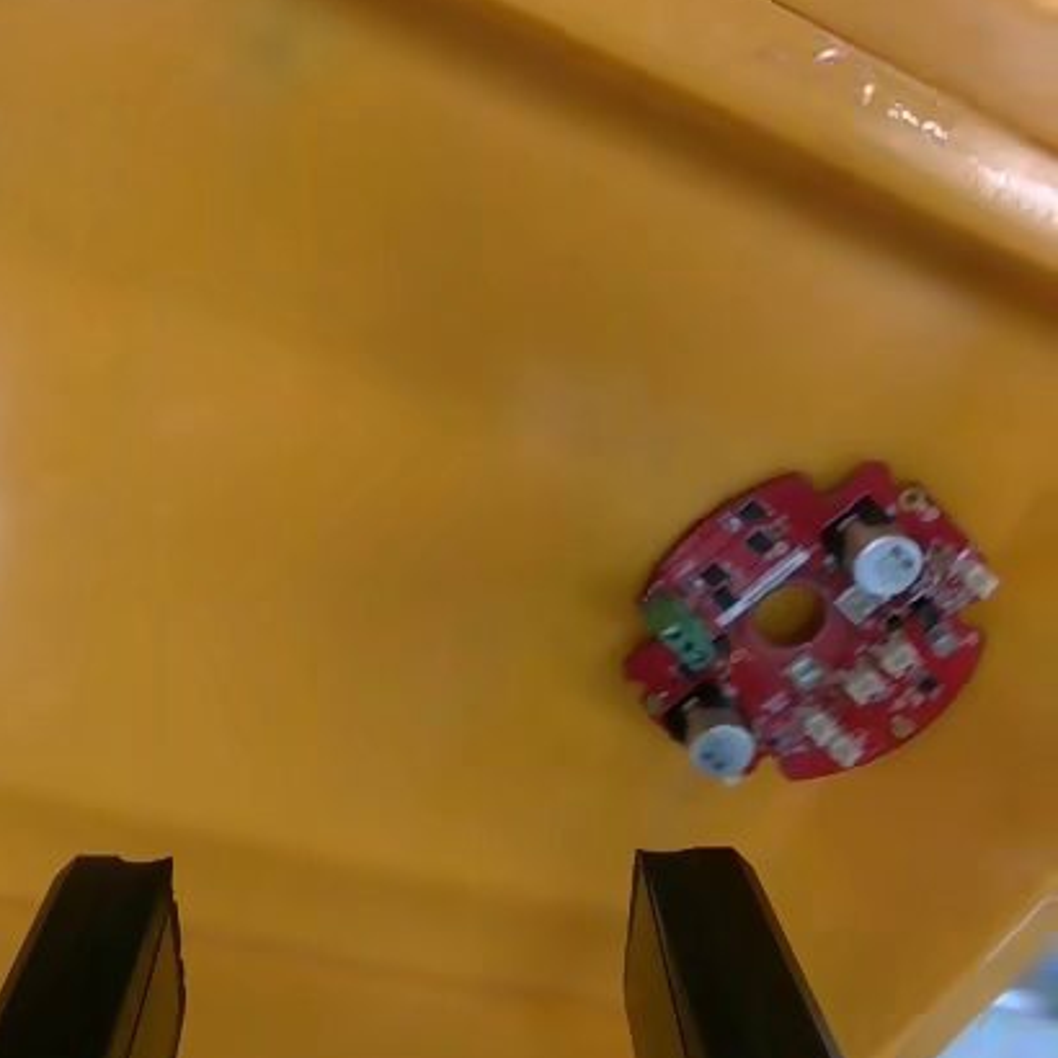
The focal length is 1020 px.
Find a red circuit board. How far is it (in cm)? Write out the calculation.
Position in the image: (865, 674)
Opposite edges: (720, 716), (935, 501)
Span in pixels = √((935 − 720)² + (716 − 501)²) = 304 px
Actual span ≈ 7.6 cm
Depth = focal length × actual span / span in pixels = 1020 × 7.6 / 304 = 25.5 cm
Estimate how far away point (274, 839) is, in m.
0.286
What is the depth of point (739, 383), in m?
0.236
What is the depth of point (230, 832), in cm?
28.3
